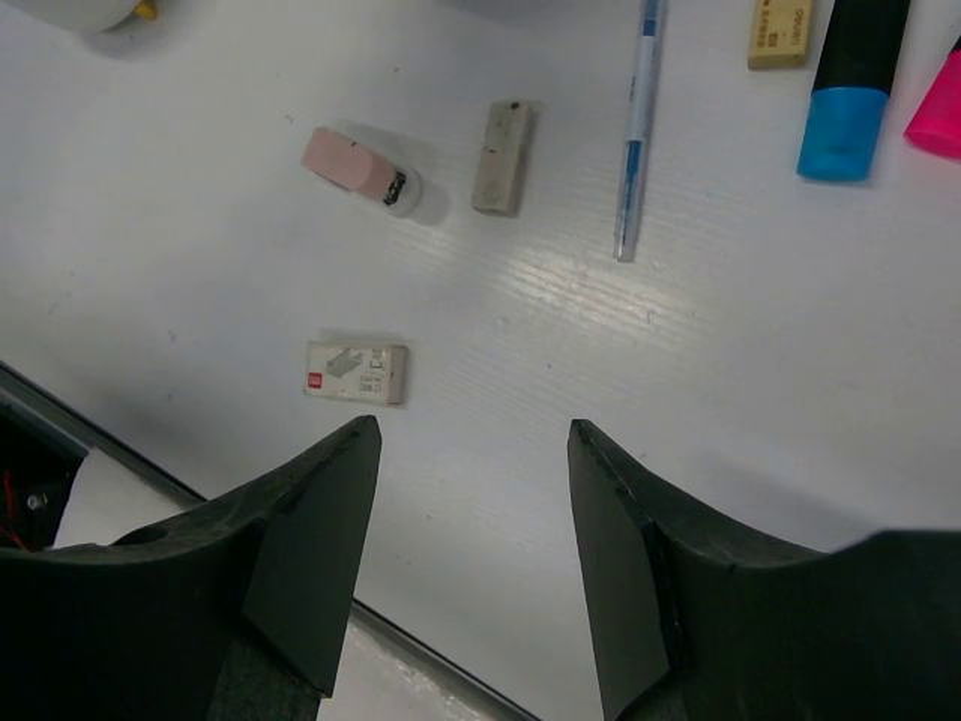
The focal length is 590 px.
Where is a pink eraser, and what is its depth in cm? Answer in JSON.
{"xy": [338, 158], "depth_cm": 29.5}
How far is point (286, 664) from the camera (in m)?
0.087
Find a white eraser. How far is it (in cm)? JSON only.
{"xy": [362, 371], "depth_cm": 30.8}
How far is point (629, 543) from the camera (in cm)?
8.2
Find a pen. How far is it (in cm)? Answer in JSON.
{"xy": [649, 38], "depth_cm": 26.6}
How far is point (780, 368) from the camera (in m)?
0.244
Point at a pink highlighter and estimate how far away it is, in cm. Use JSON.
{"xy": [933, 131], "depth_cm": 21.6}
